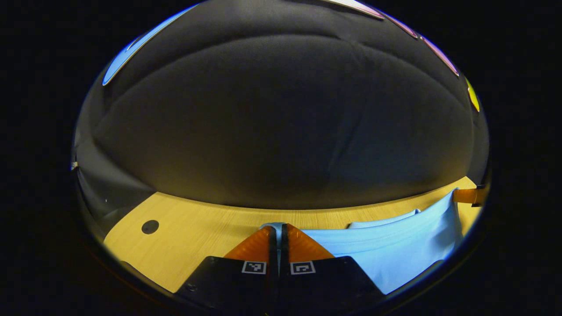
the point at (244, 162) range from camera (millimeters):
158
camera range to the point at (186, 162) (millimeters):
166
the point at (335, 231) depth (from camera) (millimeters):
166
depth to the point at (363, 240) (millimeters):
147
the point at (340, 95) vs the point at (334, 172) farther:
point at (334, 172)
